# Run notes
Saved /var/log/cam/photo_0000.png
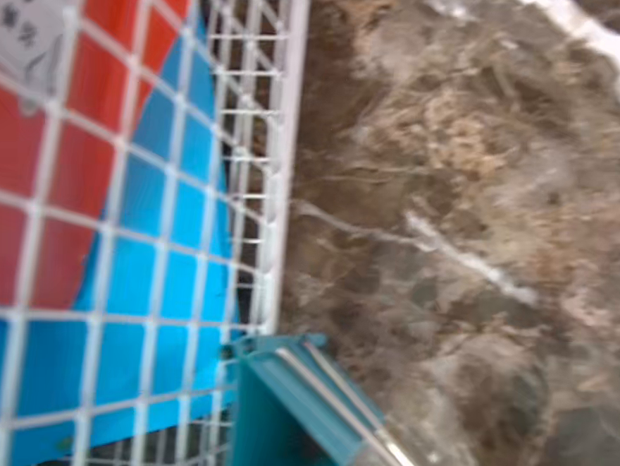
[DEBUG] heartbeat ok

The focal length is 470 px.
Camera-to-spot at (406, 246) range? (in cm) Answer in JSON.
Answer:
{"value_cm": 14.5}
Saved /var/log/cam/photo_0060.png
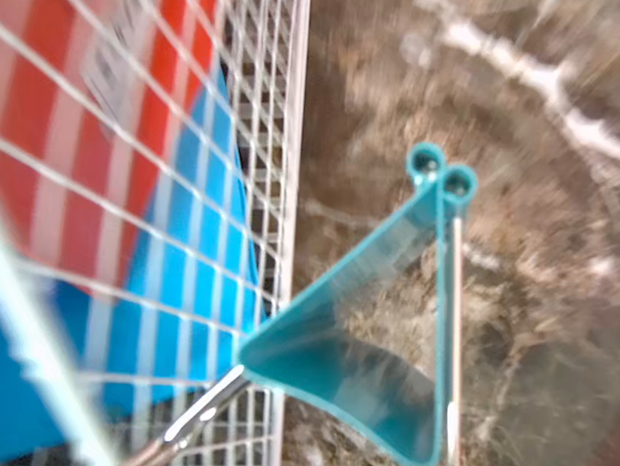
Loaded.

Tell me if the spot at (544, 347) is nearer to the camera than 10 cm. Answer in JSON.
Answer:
{"value": false}
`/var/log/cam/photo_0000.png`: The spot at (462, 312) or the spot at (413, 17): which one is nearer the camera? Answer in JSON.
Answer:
{"value": "spot at (462, 312)"}
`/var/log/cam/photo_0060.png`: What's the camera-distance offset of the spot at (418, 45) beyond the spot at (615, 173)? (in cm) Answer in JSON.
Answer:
{"value_cm": 3.8}
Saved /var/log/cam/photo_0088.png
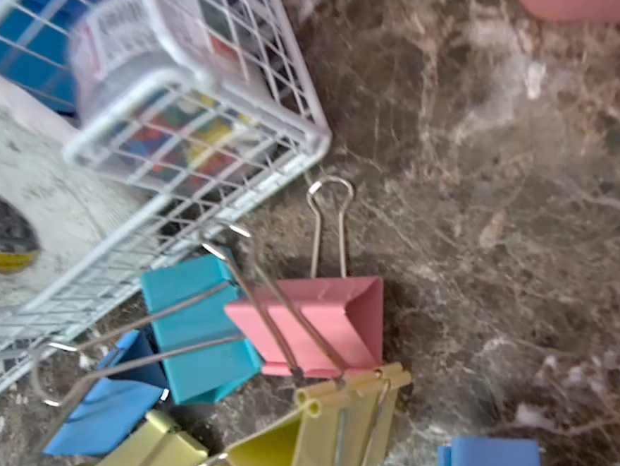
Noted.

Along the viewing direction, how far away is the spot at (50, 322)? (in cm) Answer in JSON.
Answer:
{"value_cm": 25.1}
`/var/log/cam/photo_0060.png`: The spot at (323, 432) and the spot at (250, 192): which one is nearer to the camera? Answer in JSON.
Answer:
{"value": "spot at (323, 432)"}
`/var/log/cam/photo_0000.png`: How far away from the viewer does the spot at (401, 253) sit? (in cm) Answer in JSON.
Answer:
{"value_cm": 14.5}
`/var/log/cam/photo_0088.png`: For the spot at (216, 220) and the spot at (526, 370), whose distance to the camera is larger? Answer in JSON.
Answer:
{"value": "spot at (216, 220)"}
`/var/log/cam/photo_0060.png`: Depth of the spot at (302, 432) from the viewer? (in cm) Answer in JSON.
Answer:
{"value_cm": 17.4}
